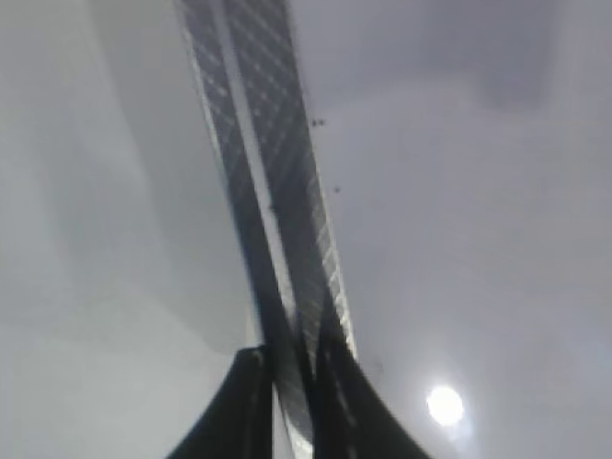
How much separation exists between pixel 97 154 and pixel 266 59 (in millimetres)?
41

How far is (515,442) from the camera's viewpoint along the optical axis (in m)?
0.160

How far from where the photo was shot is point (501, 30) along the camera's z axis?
125 mm

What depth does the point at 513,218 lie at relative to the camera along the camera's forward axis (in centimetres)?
13.9

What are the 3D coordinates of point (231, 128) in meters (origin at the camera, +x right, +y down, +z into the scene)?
(-0.014, -0.019, 0.117)

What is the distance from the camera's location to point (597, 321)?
0.150 meters

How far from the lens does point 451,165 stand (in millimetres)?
133

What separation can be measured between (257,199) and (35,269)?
5.3 centimetres

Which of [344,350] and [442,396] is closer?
[344,350]

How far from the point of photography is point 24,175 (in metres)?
0.127

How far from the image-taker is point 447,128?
131mm

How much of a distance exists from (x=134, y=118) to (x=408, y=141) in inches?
2.24

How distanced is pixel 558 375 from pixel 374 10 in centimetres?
9.7

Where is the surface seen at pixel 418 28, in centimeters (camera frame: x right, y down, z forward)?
(2.2, -4.0, 12.3)

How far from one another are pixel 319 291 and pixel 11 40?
77 millimetres

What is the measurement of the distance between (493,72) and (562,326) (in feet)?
0.207

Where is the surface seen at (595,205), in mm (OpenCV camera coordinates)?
(63, -5, 139)

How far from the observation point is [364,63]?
125mm

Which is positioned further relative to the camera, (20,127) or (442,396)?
(442,396)

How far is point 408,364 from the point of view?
0.150 meters

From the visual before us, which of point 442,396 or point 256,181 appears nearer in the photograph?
point 256,181
